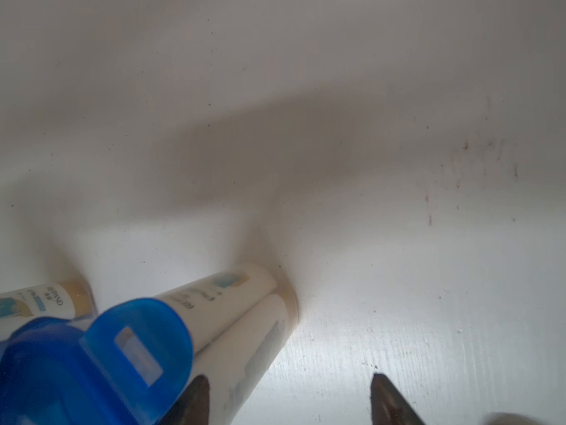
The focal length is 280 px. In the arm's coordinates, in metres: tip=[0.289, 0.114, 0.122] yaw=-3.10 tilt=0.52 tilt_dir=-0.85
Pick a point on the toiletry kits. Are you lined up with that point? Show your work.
Toiletry kits: at (237, 299)
Going straight down, the gripper lands at: (341, 297)
Error right in the picture ≈ -0.055 m
Error up in the picture ≈ 0.007 m
Picture right, in the arm's axes = (cos(yaw), sin(yaw)) = (cos(-3.10), sin(-3.10)) = (-0.999, -0.042)
Picture up, in the arm's axes = (-sin(yaw), cos(yaw)) = (0.042, -0.999)
Move = error right × picture right + error up × picture up = -0.055 × (-0.999, -0.042) + 0.007 × (0.042, -0.999) = (0.055, -0.005) m
Target = tip + move = (0.289, 0.114) + (0.055, -0.005) = (0.344, 0.109) m
Distance to move = √(0.055² + (-0.005)²) = 0.055 m
Lined up (within 0.02 m)? 0.055 ≥ 0.02, so no
